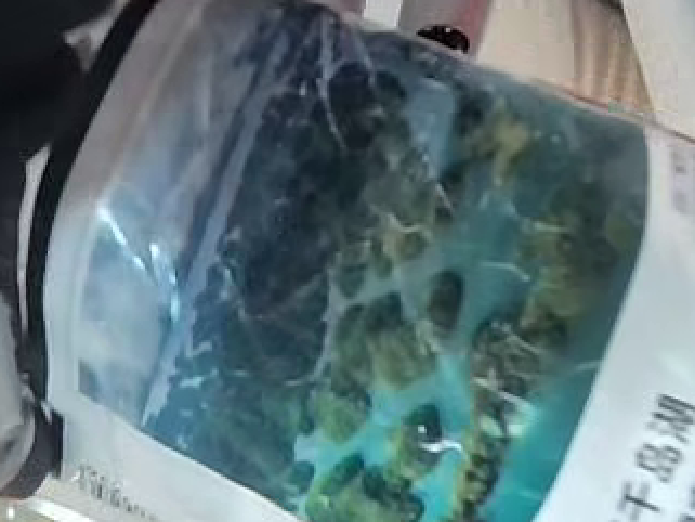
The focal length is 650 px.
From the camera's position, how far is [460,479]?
0.072 metres

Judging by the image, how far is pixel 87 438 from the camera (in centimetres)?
8.4

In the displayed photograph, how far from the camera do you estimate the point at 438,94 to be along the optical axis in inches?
3.18

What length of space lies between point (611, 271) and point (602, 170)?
0.012m

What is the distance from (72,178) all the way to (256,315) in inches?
1.03

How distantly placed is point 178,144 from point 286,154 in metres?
0.013

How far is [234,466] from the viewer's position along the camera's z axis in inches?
3.08

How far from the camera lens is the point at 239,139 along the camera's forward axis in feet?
0.249

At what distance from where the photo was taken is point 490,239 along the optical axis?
7.4 centimetres

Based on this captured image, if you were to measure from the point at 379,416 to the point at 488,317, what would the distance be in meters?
0.016

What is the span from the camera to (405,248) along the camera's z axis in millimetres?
74

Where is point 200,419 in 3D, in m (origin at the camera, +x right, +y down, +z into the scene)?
(-0.018, 0.019, 0.077)

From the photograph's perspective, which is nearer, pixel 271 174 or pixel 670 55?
pixel 271 174

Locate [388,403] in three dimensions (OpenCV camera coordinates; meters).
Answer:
(0.004, 0.015, 0.073)

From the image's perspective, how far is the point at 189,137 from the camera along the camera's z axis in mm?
75

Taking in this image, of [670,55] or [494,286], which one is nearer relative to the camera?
[494,286]

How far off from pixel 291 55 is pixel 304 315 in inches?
1.26

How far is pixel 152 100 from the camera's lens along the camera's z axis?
74mm

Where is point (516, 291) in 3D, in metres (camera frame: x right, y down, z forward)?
(0.017, 0.003, 0.072)

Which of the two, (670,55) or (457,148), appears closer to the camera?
(457,148)
